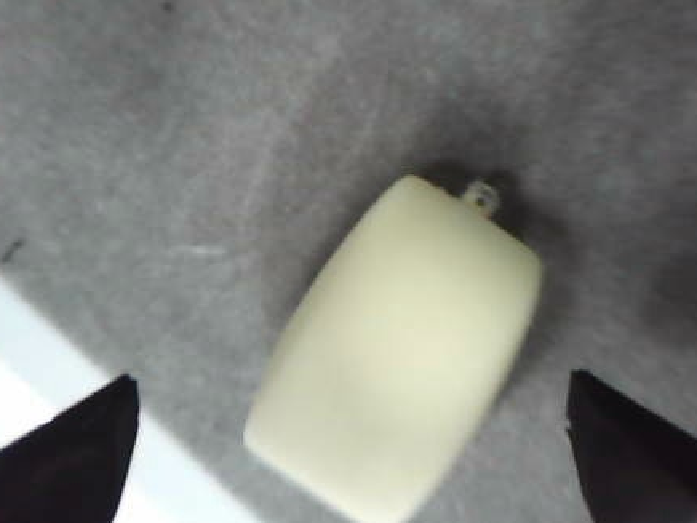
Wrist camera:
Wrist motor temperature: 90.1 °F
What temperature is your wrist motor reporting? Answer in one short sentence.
My wrist motor is reporting 90.1 °F.

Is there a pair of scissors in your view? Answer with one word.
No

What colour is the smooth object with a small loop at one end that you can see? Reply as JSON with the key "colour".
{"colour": "pale yellow"}

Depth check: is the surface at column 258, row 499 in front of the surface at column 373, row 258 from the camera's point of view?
no

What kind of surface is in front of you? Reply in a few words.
A mottled grey surface

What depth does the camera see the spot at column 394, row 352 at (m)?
About 0.119 m.

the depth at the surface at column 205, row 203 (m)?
Approximately 0.162 m.

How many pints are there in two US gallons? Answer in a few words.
16 US pints

